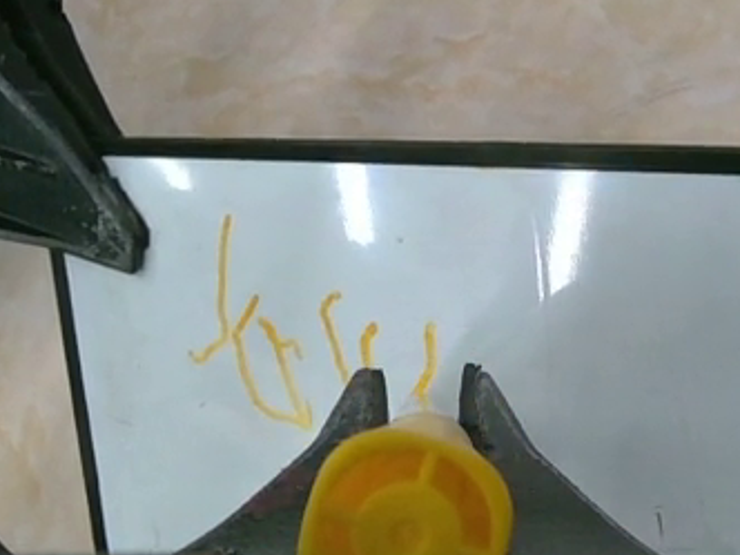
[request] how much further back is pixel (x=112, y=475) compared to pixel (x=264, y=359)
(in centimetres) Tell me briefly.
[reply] 4.4 cm, approximately.
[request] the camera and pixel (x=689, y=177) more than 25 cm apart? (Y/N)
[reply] N.
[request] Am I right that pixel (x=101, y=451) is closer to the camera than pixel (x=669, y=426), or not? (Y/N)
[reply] N.
